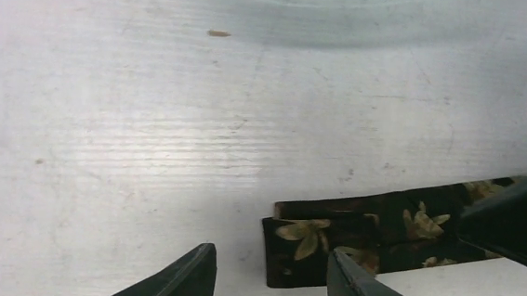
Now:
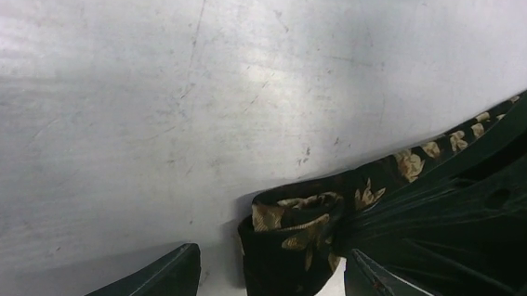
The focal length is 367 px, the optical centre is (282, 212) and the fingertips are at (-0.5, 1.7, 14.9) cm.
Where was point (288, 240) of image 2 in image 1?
[280, 229]
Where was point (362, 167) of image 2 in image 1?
[413, 190]
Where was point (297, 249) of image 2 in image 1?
[288, 238]
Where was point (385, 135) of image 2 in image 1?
[457, 163]
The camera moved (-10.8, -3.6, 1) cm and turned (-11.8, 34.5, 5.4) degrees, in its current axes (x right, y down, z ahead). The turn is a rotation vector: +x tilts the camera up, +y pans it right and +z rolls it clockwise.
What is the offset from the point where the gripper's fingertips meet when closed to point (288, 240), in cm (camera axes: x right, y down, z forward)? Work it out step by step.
In image 1: (280, 229)
Lens distortion: small
Without the rotation = (280, 229) rotated by (11.8, -34.5, -5.4) degrees = (22, 158)
Disparity in x = 22 − 288 = -266 px
Pixels from centre = 22 − 282 = -260 px
Depth = (focal length × move right − pixels from centre × move ahead) / disparity = (367 × (-10.8) − (-260) × 1) / (-266) = (-3963.6 − (-260)) / (-266) = -3703.6 / (-266) = 13.9 cm
Right of the camera = (x − centre x) × depth / focal length = (288 − 282) × 13.9 / 367 = 0.2 cm
Down from the camera = (y − centre y) × depth / focal length = (240 − 212) × 13.9 / 367 = 1.1 cm
From the fingertips = (right, down, depth) − fingertips = (0.2, 1.1, 13.9) − (-0.5, 1.7, 14.9) = (0.7, -0.6, -1.0) cm
Between the fingers? maybe
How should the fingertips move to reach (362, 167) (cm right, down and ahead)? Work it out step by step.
In image 1: (413, 190)
Lens distortion: small
Without the rotation = (413, 190) rotated by (11.8, -34.5, -5.4) degrees = (178, 110)
Disparity in x = 178 − 362 = -184 px
Pixels from centre = 178 − 282 = -104 px
Depth = (focal length × move right − pixels from centre × move ahead) / disparity = (367 × (-10.8) − (-104) × 1) / (-184) = (-3963.6 − (-104)) / (-184) = -3859.6 / (-184) = 21.0 cm
Right of the camera = (x − centre x) × depth / focal length = (362 − 282) × 21.0 / 367 = 4.6 cm
Down from the camera = (y − centre y) × depth / focal length = (167 − 212) × 21.0 / 367 = -2.6 cm
From the fingertips = (right, down, depth) − fingertips = (4.6, -2.6, 21.0) − (-0.5, 1.7, 14.9) = (5.1, -4.3, 6.1) cm
Between the fingers? no
